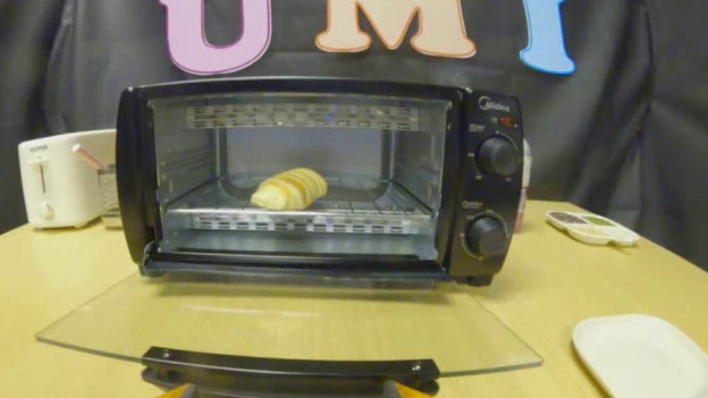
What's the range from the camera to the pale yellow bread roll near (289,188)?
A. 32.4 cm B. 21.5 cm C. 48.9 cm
A
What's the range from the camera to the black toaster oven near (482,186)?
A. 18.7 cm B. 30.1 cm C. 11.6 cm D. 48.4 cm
B
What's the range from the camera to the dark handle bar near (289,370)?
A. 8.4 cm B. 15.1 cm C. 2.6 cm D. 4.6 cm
B
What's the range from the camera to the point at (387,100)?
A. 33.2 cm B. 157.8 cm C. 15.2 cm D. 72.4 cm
A
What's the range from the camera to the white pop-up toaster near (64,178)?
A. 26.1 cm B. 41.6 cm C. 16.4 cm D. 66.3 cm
B
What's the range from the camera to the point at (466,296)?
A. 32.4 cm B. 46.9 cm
A
